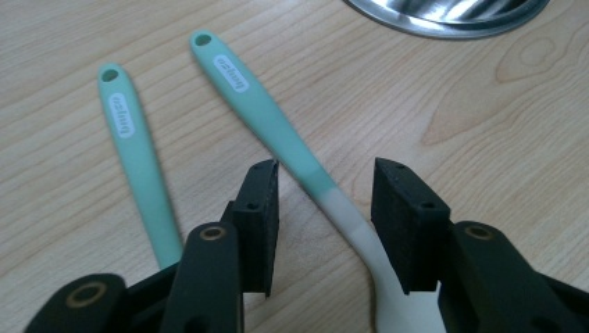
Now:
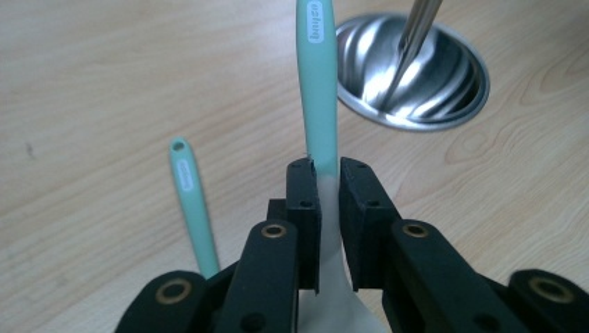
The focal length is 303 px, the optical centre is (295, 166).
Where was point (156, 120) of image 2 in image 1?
[83, 36]
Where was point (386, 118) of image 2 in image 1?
[411, 22]
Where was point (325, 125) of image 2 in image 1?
moved
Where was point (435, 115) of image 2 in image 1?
[480, 16]
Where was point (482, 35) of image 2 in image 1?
out of view
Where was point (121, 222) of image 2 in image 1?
[34, 182]
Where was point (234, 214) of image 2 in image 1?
[195, 164]
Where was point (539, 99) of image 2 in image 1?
out of view
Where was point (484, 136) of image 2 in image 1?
[550, 43]
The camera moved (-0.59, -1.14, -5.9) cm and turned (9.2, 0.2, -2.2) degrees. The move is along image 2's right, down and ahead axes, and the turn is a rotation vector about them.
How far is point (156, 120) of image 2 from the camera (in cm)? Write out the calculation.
Same point in image 1: (83, 36)
Lens distortion: small
With the camera's turn undone = (83, 36) rotated by (-9.2, -0.2, 2.2) degrees = (97, 83)
Parallax in x = 97 − 156 = -59 px
Pixels from centre = 97 − 295 = -198 px
Depth = (focal length × move right − pixels from centre × move ahead) / parallax = (303 × (-0.59) − (-198) × (-5.9)) / (-59) = (-178.77 − 1168.2) / (-59) = -1346.97 / (-59) = 22.8 cm
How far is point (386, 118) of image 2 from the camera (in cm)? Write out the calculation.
Same point in image 1: (411, 22)
Lens distortion: small
With the camera's turn undone = (411, 22) rotated by (-9.2, -0.2, 2.2) degrees = (407, 82)
Parallax in y = 82 − 118 = -36 px
Pixels from centre = 82 − 166 = -84 px
Depth = (focal length × move down − pixels from centre × move ahead) / parallax = (303 × (-1.14) − (-84) × (-5.9)) / (-36) = (-345.42 − 495.6) / (-36) = -841.02 / (-36) = 23.4 cm
